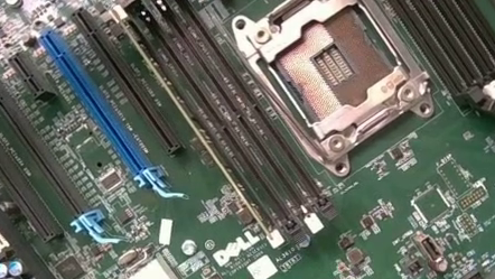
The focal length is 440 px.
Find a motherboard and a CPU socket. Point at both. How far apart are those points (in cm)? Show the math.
Motherboard: pixel (129, 137), depth ≈ 23.8 cm
CPU socket: pixel (337, 70), depth ≈ 23.8 cm
Gap in the image plane ≈ 11.8 cm
Depth gap = 23.8 − 23.8 = 0.0 cm
Total distance = √(gap in the image plane² + depth gap²) = √(11.8² + 0.0²) = 11.8 cm
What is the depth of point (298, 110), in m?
0.236
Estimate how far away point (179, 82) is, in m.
0.242
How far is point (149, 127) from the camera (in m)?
0.232
